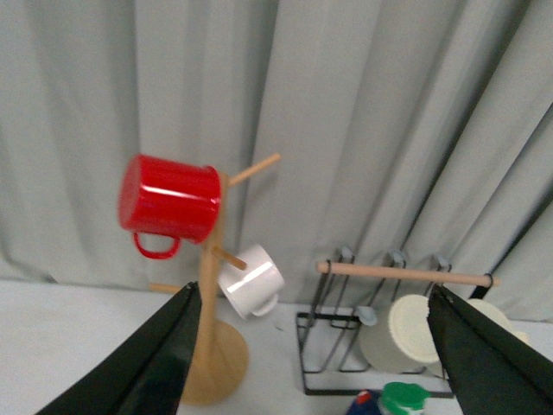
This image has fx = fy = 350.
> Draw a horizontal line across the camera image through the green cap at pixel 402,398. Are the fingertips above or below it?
In the camera image, the fingertips are above the green cap at pixel 402,398.
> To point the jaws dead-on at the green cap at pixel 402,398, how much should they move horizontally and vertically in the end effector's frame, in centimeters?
You'd move 9 centimeters right and 18 centimeters down.
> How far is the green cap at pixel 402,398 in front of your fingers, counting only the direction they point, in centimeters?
Something like 8 centimeters.
